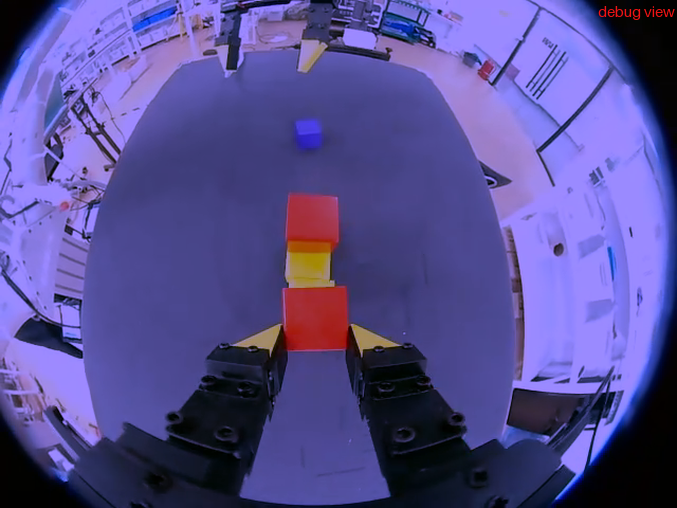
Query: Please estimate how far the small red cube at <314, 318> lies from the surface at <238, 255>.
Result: ~159 mm
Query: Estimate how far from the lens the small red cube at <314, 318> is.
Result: ~105 mm
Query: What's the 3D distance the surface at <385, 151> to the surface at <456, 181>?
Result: ~130 mm
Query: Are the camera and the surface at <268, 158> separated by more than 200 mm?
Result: yes
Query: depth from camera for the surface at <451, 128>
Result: ~358 mm
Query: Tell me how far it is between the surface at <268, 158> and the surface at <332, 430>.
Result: ~345 mm
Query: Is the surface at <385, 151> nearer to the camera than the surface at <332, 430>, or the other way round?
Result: the surface at <332, 430>
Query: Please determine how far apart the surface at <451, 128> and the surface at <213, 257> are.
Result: ~480 mm
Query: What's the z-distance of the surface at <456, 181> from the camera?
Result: ~310 mm
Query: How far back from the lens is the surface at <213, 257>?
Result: ~229 mm
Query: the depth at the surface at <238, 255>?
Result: ~234 mm
